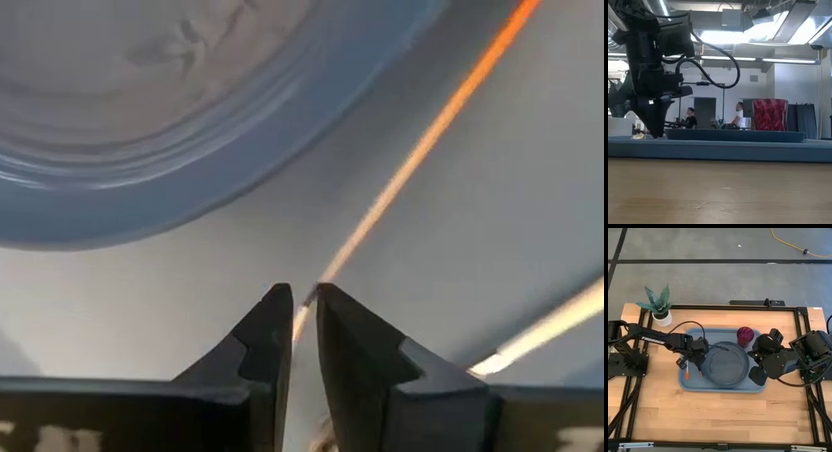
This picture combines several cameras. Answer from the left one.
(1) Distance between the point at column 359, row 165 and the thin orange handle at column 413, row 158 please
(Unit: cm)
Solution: 1.4 cm
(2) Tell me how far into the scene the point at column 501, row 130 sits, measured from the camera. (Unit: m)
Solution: 0.101 m
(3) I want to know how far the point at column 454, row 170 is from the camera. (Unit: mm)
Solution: 105 mm
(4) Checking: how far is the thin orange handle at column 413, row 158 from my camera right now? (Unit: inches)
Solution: 4.2 in
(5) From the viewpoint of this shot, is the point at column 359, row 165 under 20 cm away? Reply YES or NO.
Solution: YES
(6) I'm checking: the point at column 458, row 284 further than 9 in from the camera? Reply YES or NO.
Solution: NO
